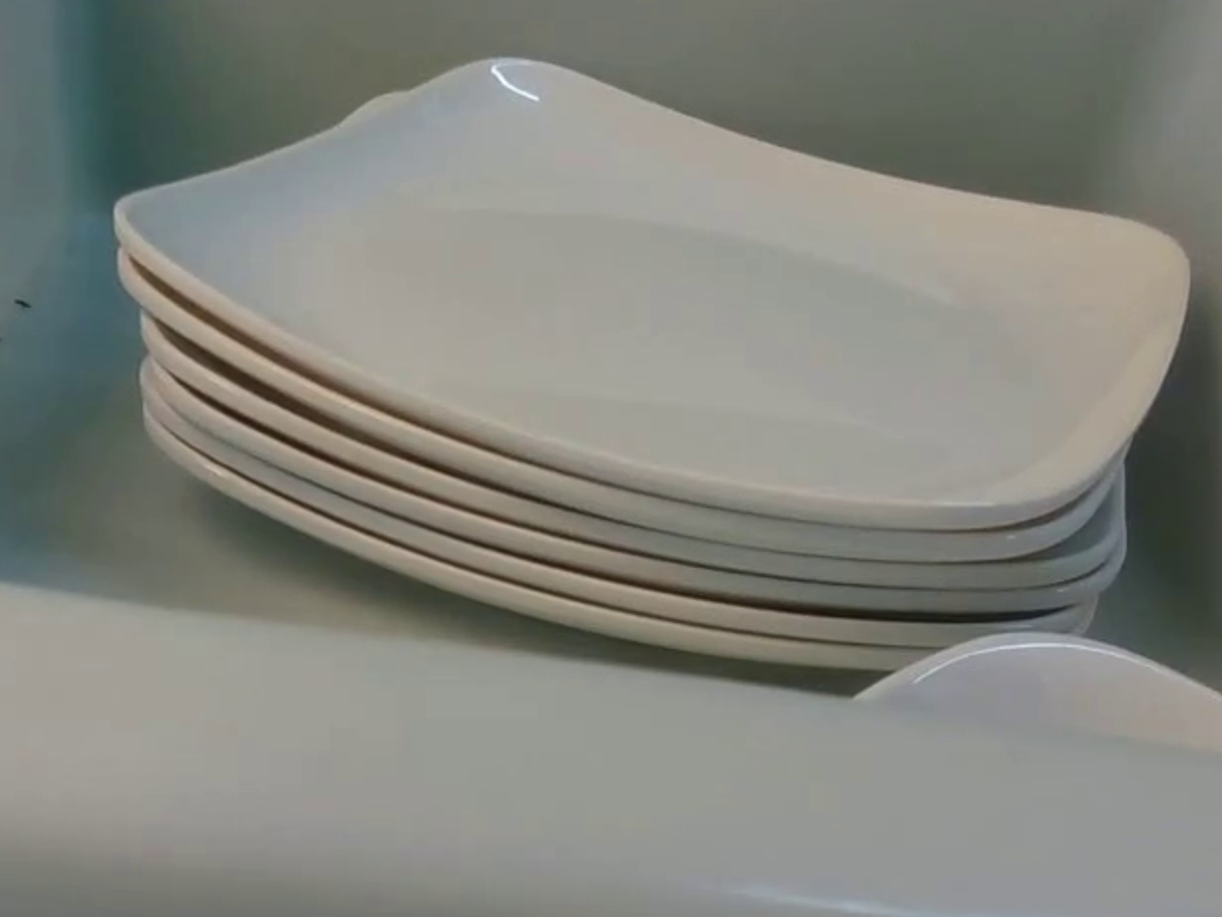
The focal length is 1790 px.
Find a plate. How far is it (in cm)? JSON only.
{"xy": [725, 322], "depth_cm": 46.9}
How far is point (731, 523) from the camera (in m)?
0.379
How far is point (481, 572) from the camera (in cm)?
40.6
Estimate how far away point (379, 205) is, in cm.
49.4
